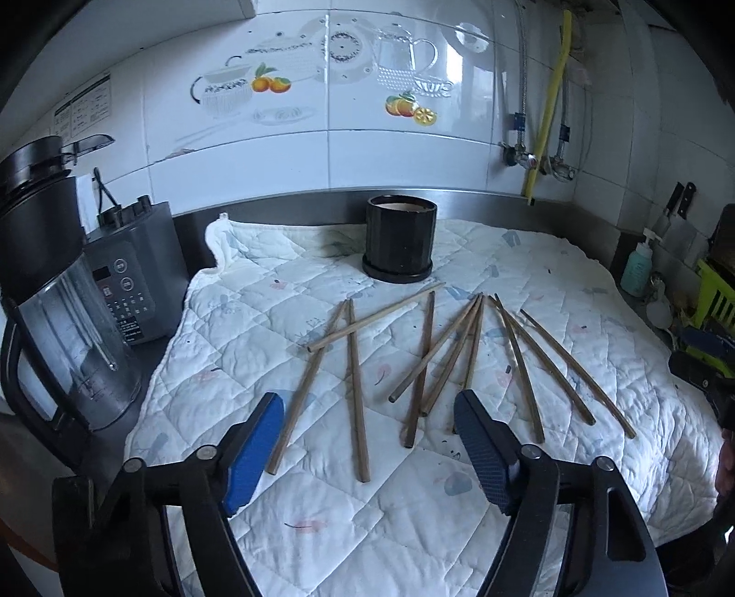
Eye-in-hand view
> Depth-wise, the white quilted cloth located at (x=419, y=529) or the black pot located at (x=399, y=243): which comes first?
white quilted cloth
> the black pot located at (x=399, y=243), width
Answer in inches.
3.8
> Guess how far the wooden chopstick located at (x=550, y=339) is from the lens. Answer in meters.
0.305
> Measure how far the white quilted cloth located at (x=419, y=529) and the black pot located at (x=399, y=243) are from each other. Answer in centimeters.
34.0
